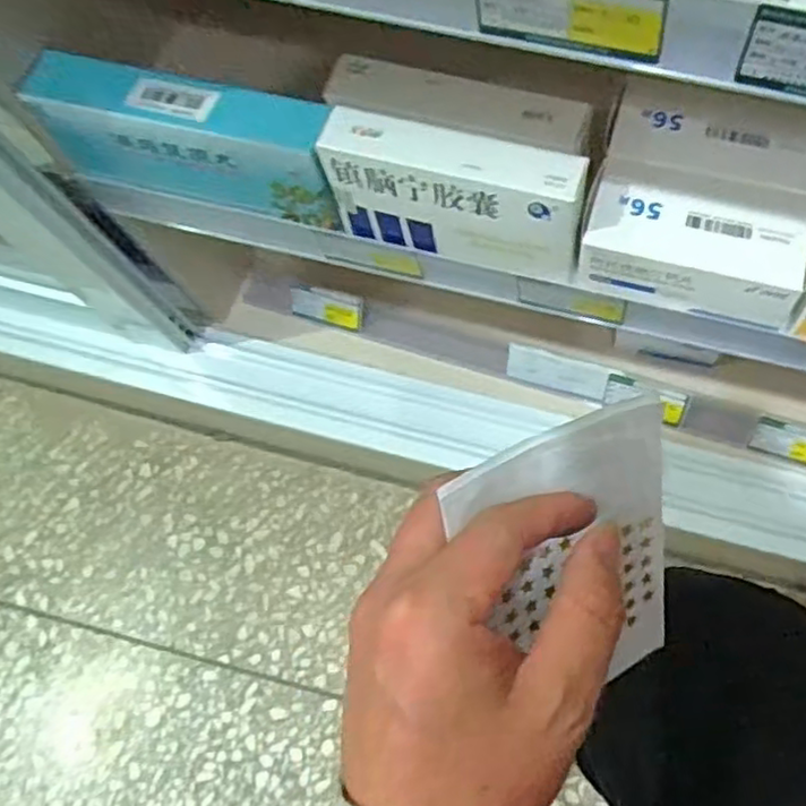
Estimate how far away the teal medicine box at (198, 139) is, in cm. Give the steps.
Opposite edges: (24, 104), (319, 163)
Actual size ~ 18.3 cm
Size in pixels = sqrt((319 - 24)**2 + (163 - 104)**2) = 301 px
Focal length ~ 770 px
Depth = focal length * actual size / size in pixels = 770 * 18.3 / 301 = 46.8 cm
